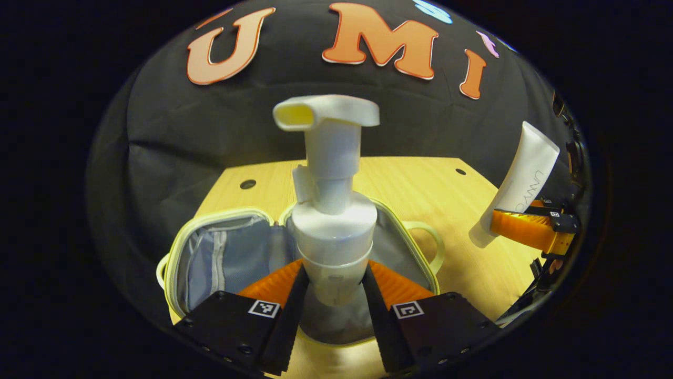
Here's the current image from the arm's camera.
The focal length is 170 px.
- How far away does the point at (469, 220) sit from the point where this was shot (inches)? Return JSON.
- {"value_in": 15.0}
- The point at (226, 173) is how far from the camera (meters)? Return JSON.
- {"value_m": 0.562}
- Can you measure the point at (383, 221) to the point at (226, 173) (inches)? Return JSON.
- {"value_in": 23.6}
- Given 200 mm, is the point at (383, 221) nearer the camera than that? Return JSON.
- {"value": false}
